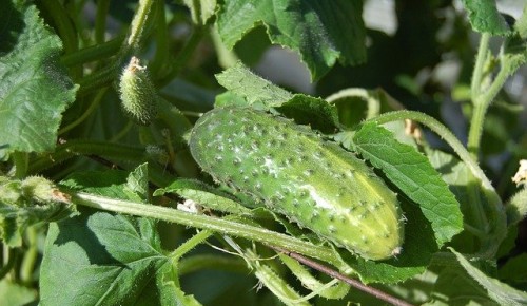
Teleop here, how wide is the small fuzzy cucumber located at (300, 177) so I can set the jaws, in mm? Around 35 mm across.
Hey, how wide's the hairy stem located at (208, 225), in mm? Approximately 6 mm.
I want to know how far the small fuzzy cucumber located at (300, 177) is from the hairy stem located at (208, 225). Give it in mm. My estimate is 47 mm.
